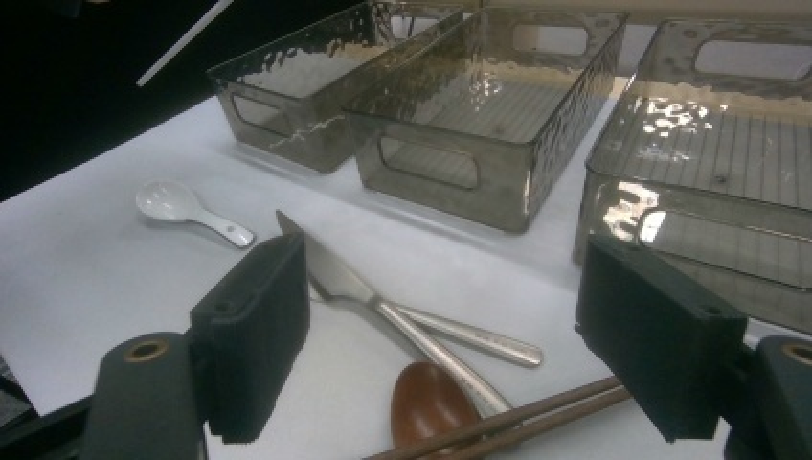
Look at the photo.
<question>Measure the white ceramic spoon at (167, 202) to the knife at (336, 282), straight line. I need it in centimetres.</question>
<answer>around 19.8 centimetres</answer>
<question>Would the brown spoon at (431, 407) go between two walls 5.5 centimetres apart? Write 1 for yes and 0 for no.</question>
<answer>1</answer>
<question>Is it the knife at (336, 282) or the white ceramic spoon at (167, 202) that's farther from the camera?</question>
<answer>the white ceramic spoon</answer>
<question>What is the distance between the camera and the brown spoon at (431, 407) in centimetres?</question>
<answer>around 20.0 centimetres</answer>
